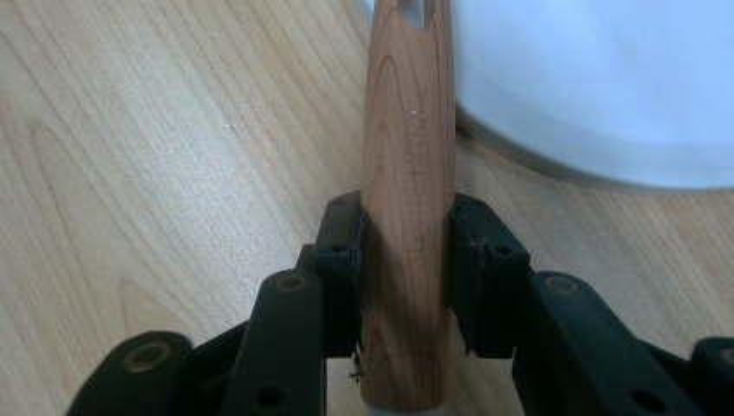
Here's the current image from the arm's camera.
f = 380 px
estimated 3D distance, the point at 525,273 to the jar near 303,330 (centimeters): no jar in this image
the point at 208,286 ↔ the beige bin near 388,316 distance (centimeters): can't see any beige bin
the point at 681,260 distance from lens (centimeters): 11.7
wooden utensil handle position in the image: 409,174
